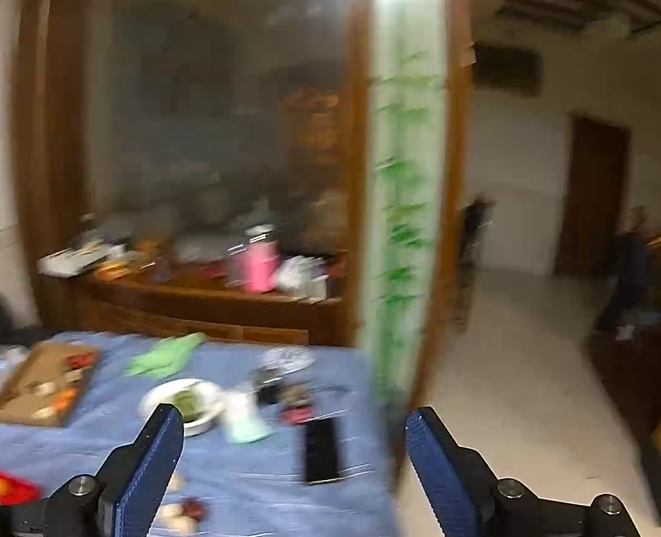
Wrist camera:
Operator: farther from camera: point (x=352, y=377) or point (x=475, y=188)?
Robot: Point (x=475, y=188).
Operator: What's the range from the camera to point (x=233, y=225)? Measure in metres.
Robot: 1.25 m.
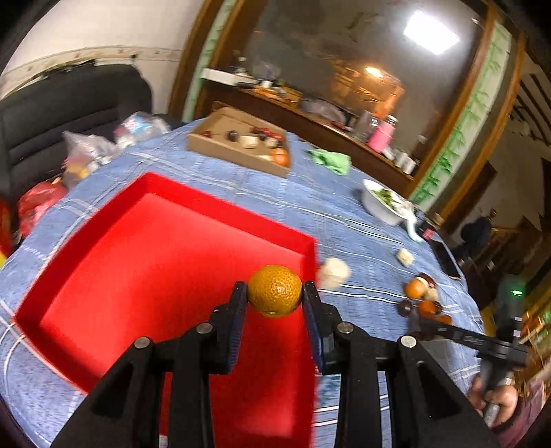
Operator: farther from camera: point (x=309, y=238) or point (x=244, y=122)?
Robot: Point (x=244, y=122).
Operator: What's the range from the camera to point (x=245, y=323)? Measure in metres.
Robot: 0.18 m.
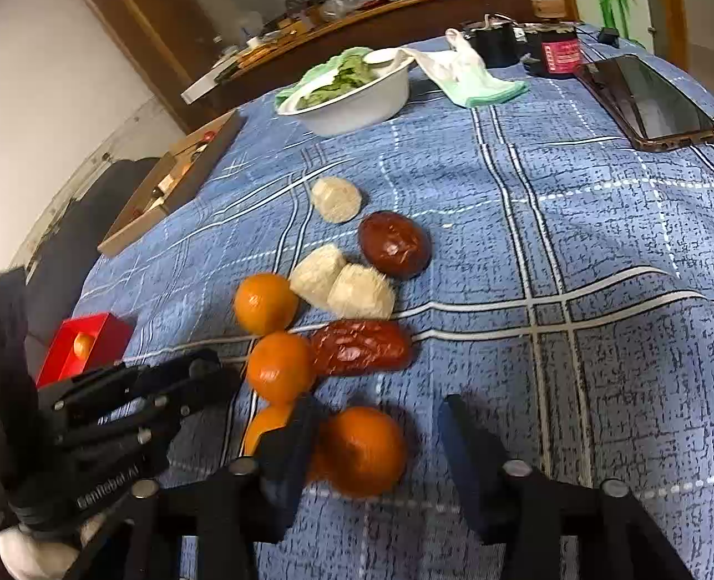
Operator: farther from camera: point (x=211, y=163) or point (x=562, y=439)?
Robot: Point (x=211, y=163).
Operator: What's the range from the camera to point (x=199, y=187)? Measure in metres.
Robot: 0.46 m.
